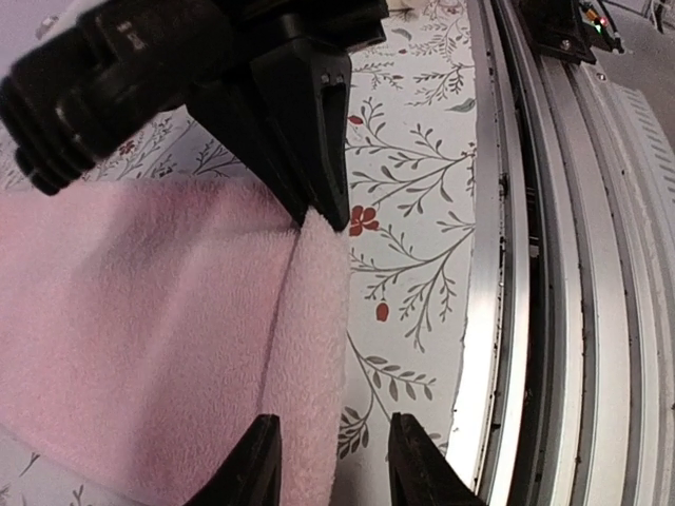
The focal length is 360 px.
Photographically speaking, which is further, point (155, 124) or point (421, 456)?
point (155, 124)

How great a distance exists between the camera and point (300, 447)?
0.11 meters

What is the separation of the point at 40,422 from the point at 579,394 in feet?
0.82

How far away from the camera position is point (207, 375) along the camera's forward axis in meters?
0.13

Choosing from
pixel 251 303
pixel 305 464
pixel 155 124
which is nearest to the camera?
pixel 305 464

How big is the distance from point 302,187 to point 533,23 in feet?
1.03

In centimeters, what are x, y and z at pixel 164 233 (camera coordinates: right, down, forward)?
(-8.7, -0.7, 16.9)

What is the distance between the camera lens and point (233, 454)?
0.230 feet

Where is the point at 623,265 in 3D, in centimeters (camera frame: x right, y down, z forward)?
(15.6, 0.9, 15.0)

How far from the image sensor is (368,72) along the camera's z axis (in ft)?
0.82

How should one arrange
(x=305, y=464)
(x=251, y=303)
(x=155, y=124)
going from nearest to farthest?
(x=305, y=464)
(x=251, y=303)
(x=155, y=124)

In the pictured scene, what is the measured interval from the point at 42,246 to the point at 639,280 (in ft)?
1.14

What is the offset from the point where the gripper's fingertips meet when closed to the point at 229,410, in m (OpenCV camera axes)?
(-0.040, 0.010, 0.031)

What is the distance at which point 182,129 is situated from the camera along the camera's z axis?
232 millimetres

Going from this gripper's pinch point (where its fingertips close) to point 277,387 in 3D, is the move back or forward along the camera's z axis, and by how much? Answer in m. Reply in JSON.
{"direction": "forward", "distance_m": 0.026}

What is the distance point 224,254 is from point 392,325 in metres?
0.08

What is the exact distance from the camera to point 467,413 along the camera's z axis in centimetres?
12.6

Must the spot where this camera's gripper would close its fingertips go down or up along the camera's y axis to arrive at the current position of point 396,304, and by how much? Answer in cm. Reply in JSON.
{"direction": "up", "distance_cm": 2.7}

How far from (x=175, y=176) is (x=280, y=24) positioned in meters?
0.14

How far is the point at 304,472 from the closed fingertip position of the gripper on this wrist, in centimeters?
2.6

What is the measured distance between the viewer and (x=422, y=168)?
19.4 centimetres

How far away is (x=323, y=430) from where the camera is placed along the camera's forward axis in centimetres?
11.1

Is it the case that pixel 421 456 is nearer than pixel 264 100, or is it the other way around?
pixel 421 456

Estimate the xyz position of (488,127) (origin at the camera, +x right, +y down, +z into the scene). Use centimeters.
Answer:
(10.1, -7.9, 21.0)

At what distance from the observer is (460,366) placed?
0.446 feet

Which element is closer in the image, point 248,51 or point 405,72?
point 248,51

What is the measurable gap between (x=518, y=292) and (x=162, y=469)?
184 mm
